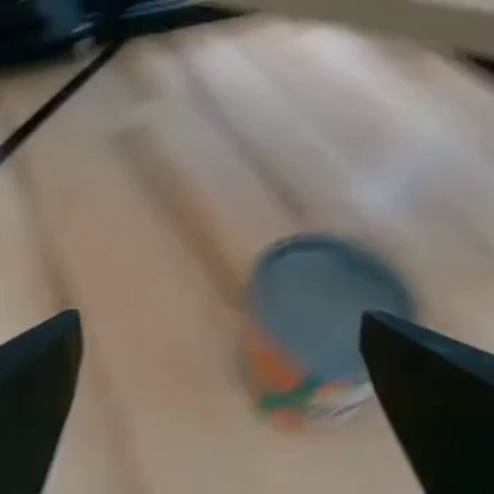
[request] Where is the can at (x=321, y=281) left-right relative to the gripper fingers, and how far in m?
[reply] 0.04 right
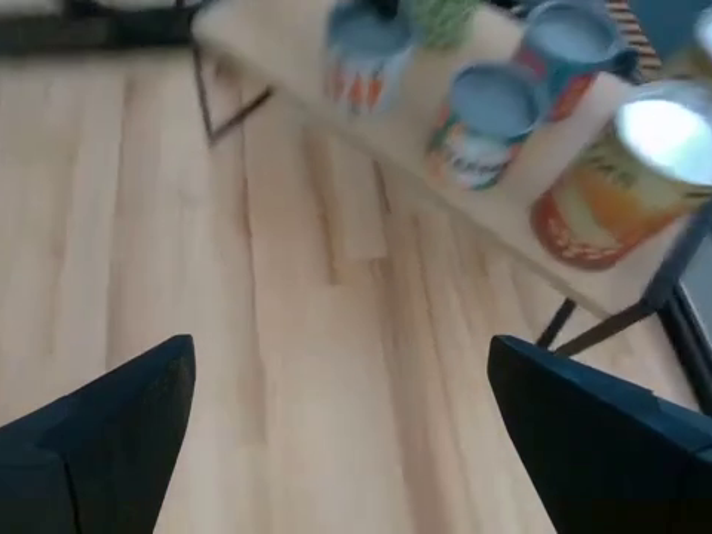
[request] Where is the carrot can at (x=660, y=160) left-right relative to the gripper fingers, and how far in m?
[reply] 0.17 right
